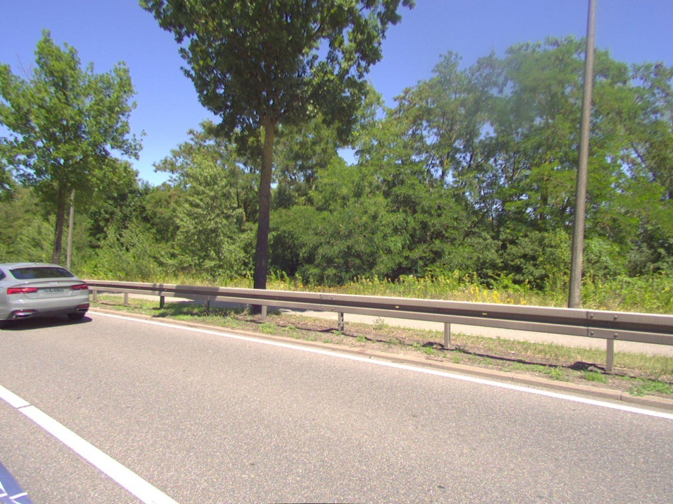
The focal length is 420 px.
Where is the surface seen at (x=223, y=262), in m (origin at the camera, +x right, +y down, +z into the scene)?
(-6.19, 0.54, 22.75)

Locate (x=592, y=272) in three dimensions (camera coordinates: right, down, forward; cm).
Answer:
(904, 70, 1527)

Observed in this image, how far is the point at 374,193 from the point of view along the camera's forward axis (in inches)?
879

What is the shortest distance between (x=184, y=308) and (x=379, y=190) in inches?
511

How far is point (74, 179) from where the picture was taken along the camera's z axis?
16046 mm

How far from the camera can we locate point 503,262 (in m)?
18.4

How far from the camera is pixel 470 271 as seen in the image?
723 inches

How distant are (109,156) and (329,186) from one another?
34.0ft

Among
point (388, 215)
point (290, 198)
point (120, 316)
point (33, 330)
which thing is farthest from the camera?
point (290, 198)

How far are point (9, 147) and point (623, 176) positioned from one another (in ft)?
78.5

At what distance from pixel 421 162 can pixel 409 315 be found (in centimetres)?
1632

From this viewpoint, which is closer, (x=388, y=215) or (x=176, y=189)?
(x=388, y=215)

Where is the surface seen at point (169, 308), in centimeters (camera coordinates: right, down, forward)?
(-452, 150, 1119)

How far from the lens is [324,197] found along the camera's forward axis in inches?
816

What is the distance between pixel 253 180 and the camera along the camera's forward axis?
92.9ft

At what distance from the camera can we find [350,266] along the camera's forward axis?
2107 centimetres

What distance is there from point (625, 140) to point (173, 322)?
18203 millimetres

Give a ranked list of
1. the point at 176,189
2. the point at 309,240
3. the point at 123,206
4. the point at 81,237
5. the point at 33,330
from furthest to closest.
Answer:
1. the point at 123,206
2. the point at 81,237
3. the point at 176,189
4. the point at 309,240
5. the point at 33,330

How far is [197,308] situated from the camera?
11.6 metres

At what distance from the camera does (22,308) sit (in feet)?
25.0

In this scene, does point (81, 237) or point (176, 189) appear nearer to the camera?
point (176, 189)

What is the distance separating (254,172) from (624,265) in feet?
76.6

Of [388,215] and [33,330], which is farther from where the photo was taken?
[388,215]
